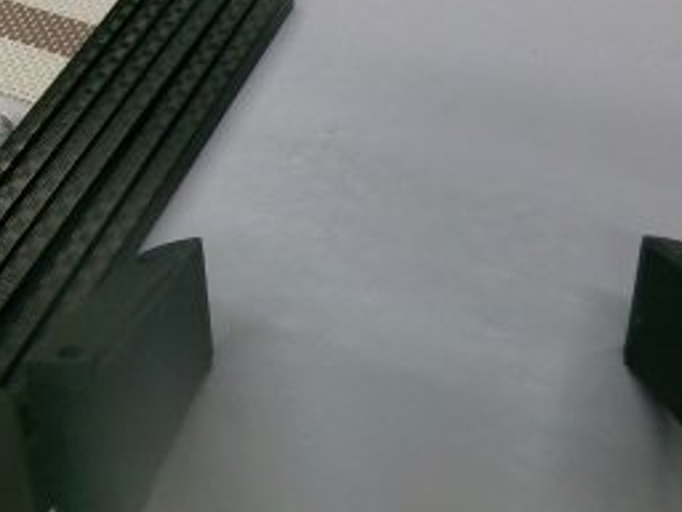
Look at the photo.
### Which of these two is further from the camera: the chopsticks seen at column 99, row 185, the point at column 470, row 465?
the chopsticks seen at column 99, row 185

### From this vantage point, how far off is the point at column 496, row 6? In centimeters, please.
14.1 cm

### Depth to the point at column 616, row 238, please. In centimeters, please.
11.2 cm

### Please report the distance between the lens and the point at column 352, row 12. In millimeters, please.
142 mm

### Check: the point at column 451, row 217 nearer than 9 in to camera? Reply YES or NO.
YES

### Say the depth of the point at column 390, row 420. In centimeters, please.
9.9 cm

